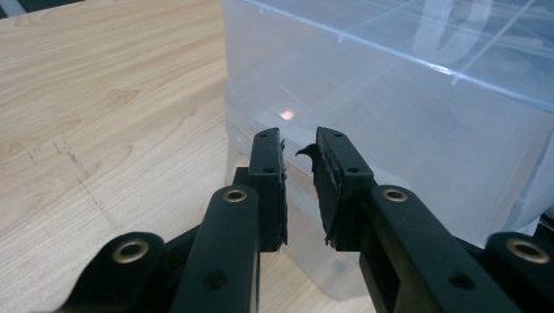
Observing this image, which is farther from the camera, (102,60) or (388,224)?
(102,60)

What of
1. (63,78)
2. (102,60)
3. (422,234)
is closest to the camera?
(422,234)

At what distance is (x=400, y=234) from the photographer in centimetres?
6.1

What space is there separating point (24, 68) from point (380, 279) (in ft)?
1.331

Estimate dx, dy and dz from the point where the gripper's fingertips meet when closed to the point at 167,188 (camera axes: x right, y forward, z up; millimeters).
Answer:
(-110, 166, -35)

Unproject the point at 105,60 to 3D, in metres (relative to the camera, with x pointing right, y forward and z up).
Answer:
(-0.207, 0.339, 0.116)

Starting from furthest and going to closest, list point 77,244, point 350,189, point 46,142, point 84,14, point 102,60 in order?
point 84,14 > point 102,60 > point 46,142 > point 77,244 > point 350,189

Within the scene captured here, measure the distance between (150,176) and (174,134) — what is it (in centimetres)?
5.4

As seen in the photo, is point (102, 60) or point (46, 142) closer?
point (46, 142)

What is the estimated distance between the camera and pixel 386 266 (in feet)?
0.240

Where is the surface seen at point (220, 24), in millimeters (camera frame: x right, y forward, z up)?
(-86, 425, 200)

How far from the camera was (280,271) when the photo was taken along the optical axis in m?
0.255

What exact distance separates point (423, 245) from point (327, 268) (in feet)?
0.732

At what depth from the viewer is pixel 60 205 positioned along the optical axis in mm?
244

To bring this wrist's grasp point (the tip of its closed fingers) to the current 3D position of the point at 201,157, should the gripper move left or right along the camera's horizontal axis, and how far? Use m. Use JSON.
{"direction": "left", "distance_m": 0.084}

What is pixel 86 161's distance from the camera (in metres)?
0.270

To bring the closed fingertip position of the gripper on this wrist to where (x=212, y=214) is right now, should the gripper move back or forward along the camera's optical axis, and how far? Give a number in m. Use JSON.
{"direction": "back", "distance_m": 0.039}

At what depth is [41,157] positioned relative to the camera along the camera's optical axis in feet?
0.860

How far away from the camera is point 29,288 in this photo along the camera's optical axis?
0.210 m

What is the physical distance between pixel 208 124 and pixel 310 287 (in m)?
0.200

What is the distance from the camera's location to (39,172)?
10.03 inches

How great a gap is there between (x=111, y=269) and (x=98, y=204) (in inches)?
9.30

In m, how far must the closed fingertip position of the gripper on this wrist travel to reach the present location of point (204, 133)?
0.225

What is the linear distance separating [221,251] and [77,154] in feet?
0.921

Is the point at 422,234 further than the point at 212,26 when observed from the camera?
No

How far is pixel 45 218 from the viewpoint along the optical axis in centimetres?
23.6

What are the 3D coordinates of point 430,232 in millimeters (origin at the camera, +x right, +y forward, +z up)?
(34, 62, -17)
